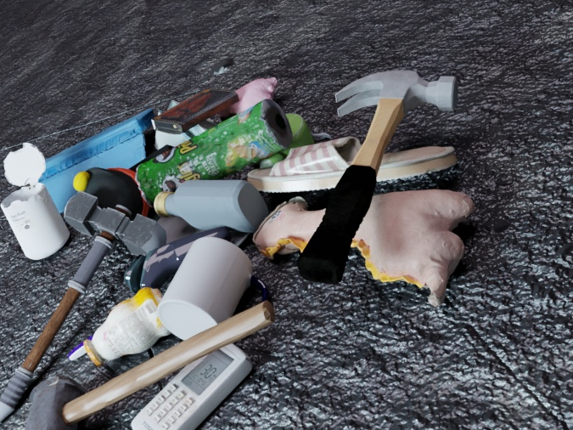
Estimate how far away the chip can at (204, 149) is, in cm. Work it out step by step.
Edge pixels: (139, 185), (287, 119)
Physical size parallel to the image plane ≈ 22.0 cm
Apparent size = √((287 - 139)² + (185 - 119)²) = 162 px
Focal length ≈ 780 px
Distance = focal length · physical size / apparent size = 780 · 22.0 / 162 = 105.9 cm
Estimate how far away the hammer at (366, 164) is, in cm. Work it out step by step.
Edge pixels: (443, 76), (307, 280)
Physical size parallel to the image plane ≈ 26.2 cm
Apparent size = √((443 - 307)² + (280 - 76)²) = 245 px
Distance = focal length · physical size / apparent size = 780 · 26.2 / 245 = 83.4 cm
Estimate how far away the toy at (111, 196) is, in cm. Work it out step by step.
Edge pixels: (74, 179), (148, 206)
Physical size parallel to the image plane ≈ 11.5 cm
Apparent size = √((148 - 74)² + (206 - 179)²) = 79 px
Distance = focal length · physical size / apparent size = 780 · 11.5 / 79 = 113.5 cm
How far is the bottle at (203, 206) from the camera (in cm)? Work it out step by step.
Edge pixels: (152, 203), (269, 211)
Physical size parallel to the image plane ≈ 15.0 cm
Apparent size = √((269 - 152)² + (211 - 203)²) = 117 px
Distance = focal length · physical size / apparent size = 780 · 15.0 / 117 = 100.0 cm
